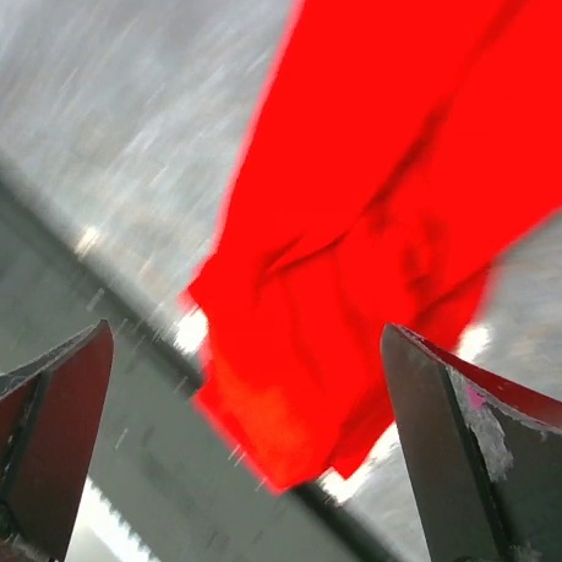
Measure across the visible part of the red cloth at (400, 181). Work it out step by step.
Physical size ≈ 16.9 cm
Endpoints: (274, 73), (492, 261)
Size in pixels = √((492 - 274)² + (261 - 73)²) = 288 px
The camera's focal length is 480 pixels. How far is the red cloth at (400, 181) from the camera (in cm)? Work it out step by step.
Depth = focal length · physical size / size in pixels = 480 · 16.9 / 288 = 28.2 cm
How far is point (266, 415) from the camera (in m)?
0.256
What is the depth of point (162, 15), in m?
0.329
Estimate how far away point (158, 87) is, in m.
0.331
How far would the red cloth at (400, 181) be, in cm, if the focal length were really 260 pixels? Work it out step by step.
Depth = focal length · physical size / size in pixels = 260 · 16.9 / 288 = 15.3 cm
